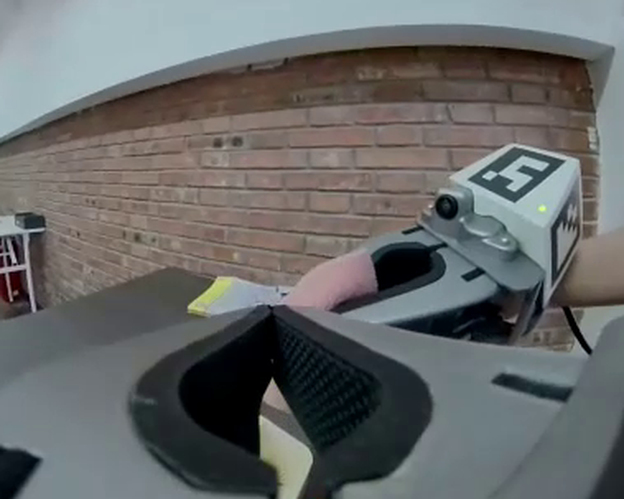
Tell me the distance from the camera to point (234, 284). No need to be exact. Along the camera's viewing axis, point (234, 284) is 0.72 meters out.
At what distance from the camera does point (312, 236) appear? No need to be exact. The distance from the camera to point (312, 236) comes out to 0.70 meters.
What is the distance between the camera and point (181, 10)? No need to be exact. The scene depth at point (181, 10) is 0.46 meters.
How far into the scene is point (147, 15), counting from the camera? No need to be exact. The distance from the camera to point (147, 15) is 0.49 meters.
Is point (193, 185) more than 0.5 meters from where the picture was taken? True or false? true
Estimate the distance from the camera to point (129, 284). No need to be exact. The camera sees point (129, 284) at a depth of 0.66 meters.
